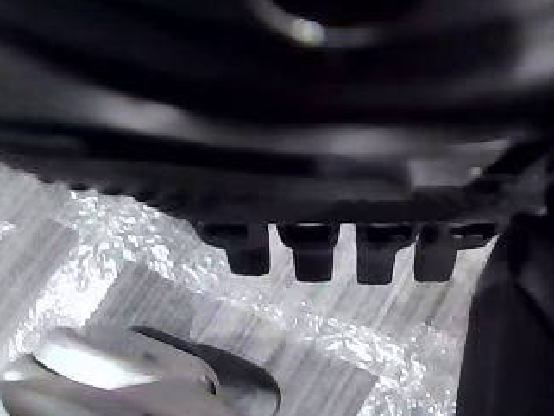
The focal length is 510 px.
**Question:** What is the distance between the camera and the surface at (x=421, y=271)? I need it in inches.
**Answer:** Roughly 5.1 inches from the viewpoint.

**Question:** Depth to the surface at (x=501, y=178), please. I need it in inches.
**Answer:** Close to 2.4 inches.

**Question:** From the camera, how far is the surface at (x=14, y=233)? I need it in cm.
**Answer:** It's about 65.4 centimetres away.

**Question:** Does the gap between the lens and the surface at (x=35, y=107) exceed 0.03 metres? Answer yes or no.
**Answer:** Yes

